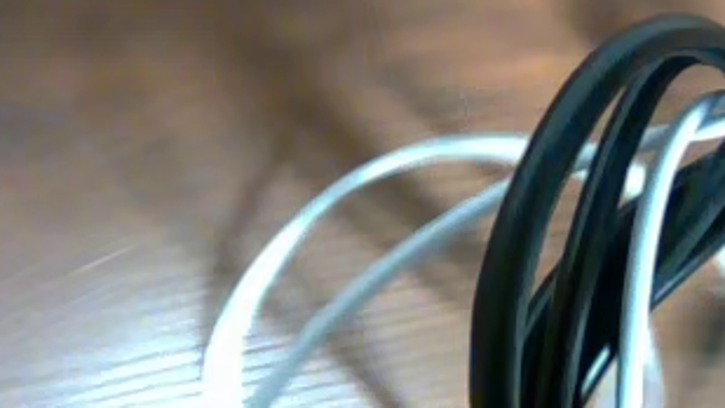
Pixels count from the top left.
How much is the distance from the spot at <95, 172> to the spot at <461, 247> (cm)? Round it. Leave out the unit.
7
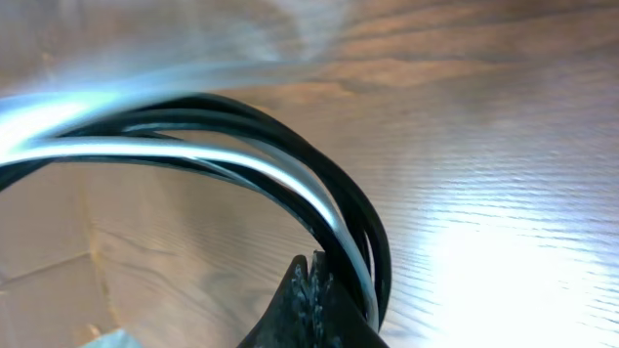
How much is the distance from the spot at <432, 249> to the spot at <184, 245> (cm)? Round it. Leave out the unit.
36
